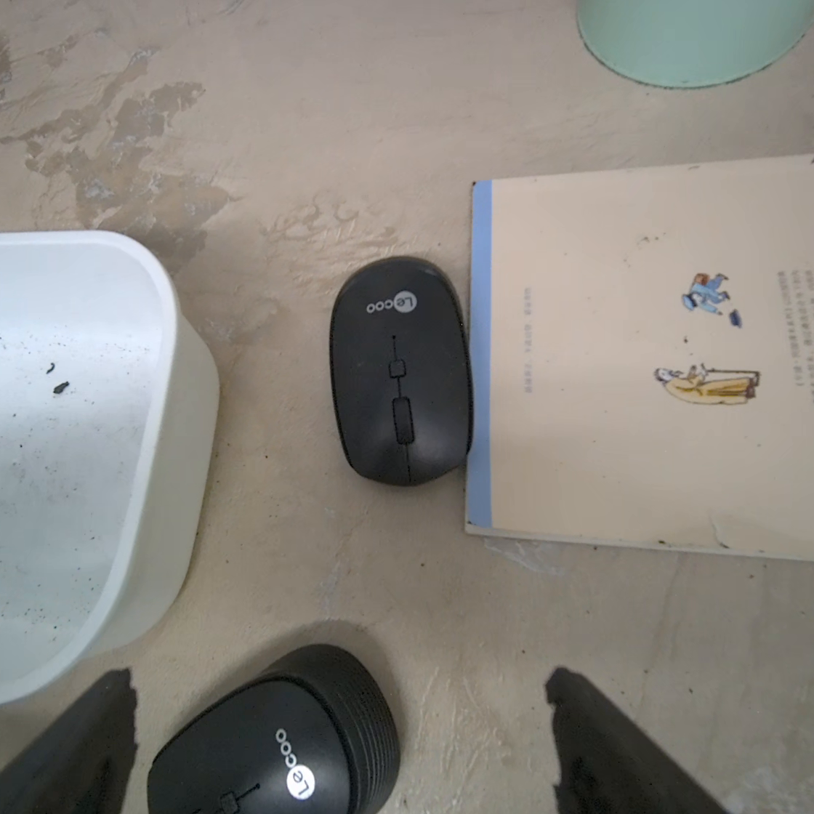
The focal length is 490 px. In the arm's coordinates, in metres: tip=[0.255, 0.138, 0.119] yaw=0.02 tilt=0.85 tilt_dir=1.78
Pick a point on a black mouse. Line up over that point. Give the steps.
Black mouse: at (400, 362)
Going straight down, the gripper lands at: (401, 668)
Error right in the image ≈ 0.006 m
Error up in the image ≈ 0.107 m
Image right, in the arm's axes = (cos(yaw), sin(yaw)) = (cos(0.02), sin(0.02)) = (1.000, 0.020)
Image up, in the arm's axes = (-sin(yaw), cos(yaw)) = (-0.020, 1.000)
Move = error right × image right + error up × image up = 0.006 × (1.000, 0.020) + 0.107 × (-0.020, 1.000) = (0.004, 0.107) m
Target = tip + move = (0.255, 0.138) + (0.004, 0.107) = (0.259, 0.245) m
Length of the move = √(0.004² + 0.107²) = 0.107 m
Lined up before moving (within 0.02 m)? 0.107 ≥ 0.02, so no
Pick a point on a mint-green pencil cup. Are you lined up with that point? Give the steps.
Mint-green pencil cup: at (677, 41)
Going straight down, the gripper lands at: (401, 668)
Error right in the image ≈ 0.137 m
Error up in the image ≈ 0.248 m
Image right, in the arm's axes = (cos(yaw), sin(yaw)) = (cos(0.02), sin(0.02)) = (1.000, 0.020)
Image up, in the arm's axes = (-sin(yaw), cos(yaw)) = (-0.020, 1.000)
Move = error right × image right + error up × image up = 0.137 × (1.000, 0.020) + 0.248 × (-0.020, 1.000) = (0.132, 0.251) m
Target = tip + move = (0.255, 0.138) + (0.132, 0.251) = (0.387, 0.389) m
Length of the move = √(0.132² + 0.251²) = 0.284 m
Lined up (within 0.02 m)? 0.284 ≥ 0.02, so no
